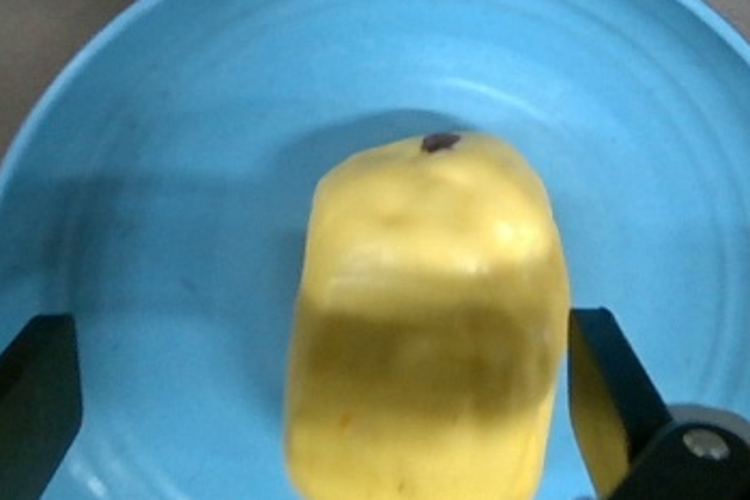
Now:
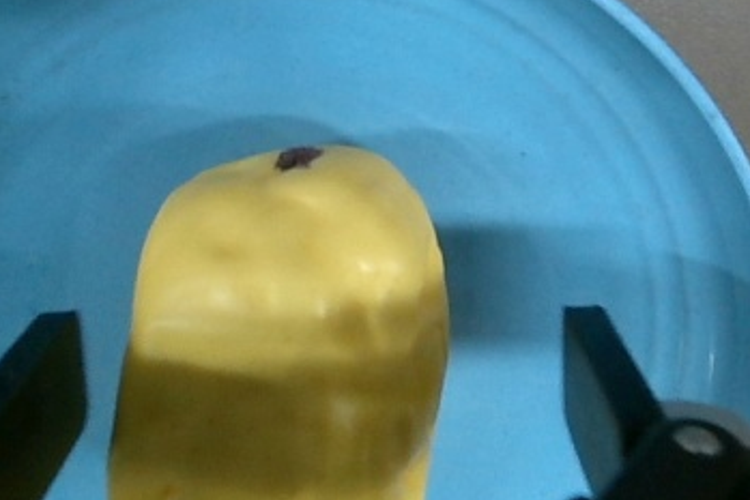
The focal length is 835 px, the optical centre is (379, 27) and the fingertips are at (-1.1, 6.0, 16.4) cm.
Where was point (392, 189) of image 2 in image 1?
[520, 168]
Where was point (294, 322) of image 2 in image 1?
[455, 278]
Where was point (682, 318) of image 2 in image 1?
out of view
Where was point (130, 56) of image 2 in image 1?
[274, 57]
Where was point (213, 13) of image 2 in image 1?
[348, 20]
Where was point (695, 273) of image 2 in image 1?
out of view
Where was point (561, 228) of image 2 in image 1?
[645, 205]
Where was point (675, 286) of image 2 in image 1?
[745, 254]
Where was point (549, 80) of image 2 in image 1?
[637, 76]
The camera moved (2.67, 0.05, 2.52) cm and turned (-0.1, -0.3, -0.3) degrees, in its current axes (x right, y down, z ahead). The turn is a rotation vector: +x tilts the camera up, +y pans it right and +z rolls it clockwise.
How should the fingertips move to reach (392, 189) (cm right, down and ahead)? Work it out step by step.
In image 1: (520, 168)
Lens distortion: small
Without the rotation = (520, 168) rotated by (0.1, 0.3, 0.3) degrees = (524, 167)
Parallax in x = 524 - 392 = 132 px
Pixels from centre = 524 - 379 = 145 px
Depth = (focal length * move right - pixels from centre * move ahead) / parallax = (835 * 2.67 - 145 * 2.52) / 132 = (2229.45 - 365.4) / 132 = 1864.05 / 132 = 14.1 cm
Right of the camera = (x - centre x) * depth / focal length = (392 - 379) * 14.1 / 835 = 0.2 cm
Down from the camera = (y - centre y) * depth / focal length = (189 - 27) * 14.1 / 835 = 2.7 cm
Offset = (right, down, depth) - fingertips = (0.2, 2.7, 14.1) - (-1.1, 6.0, 16.4) = (1.3, -3.3, -2.3) cm
Would the fingertips close on that exact spot? no
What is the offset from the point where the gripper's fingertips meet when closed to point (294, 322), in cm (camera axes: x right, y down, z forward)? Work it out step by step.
In image 1: (455, 278)
Lens distortion: small
Without the rotation = (455, 278) rotated by (0.1, 0.3, 0.3) degrees = (458, 277)
Parallax in x = 458 - 294 = 164 px
Pixels from centre = 458 - 379 = 79 px
Depth = (focal length * move right - pixels from centre * move ahead) / parallax = (835 * 2.67 - 79 * 2.52) / 164 = (2229.45 - 199.08) / 164 = 2030.37 / 164 = 12.4 cm
Right of the camera = (x - centre x) * depth / focal length = (294 - 379) * 12.4 / 835 = -1.3 cm
Down from the camera = (y - centre y) * depth / focal length = (322 - 27) * 12.4 / 835 = 4.4 cm
Offset = (right, down, depth) - fingertips = (-1.3, 4.4, 12.4) - (-1.1, 6.0, 16.4) = (-0.2, -1.6, -4.0) cm
Would the fingertips close on that exact spot? no
